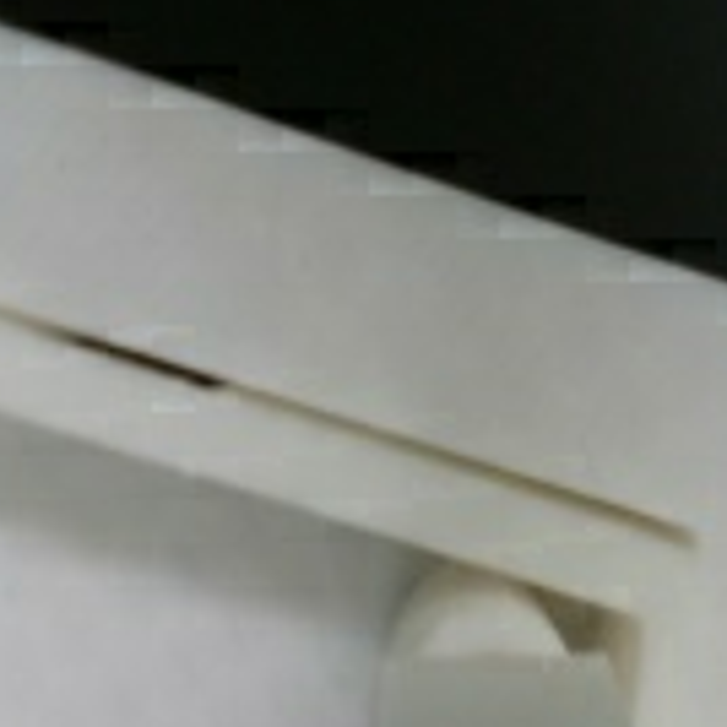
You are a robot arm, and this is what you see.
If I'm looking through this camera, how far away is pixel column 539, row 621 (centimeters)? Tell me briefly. 12.6 centimetres.
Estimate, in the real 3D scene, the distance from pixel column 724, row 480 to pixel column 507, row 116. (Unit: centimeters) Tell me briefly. The distance is about 5.1 centimetres.
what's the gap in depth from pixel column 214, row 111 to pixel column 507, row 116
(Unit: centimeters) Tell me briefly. Estimated 2.6 centimetres.
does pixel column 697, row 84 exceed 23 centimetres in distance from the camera No
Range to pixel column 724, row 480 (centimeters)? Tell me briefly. Estimated at 11.8 centimetres.
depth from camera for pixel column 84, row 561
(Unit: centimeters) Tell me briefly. 14.6 centimetres from the camera.
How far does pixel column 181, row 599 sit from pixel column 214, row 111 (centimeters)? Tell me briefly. It's about 5.0 centimetres.
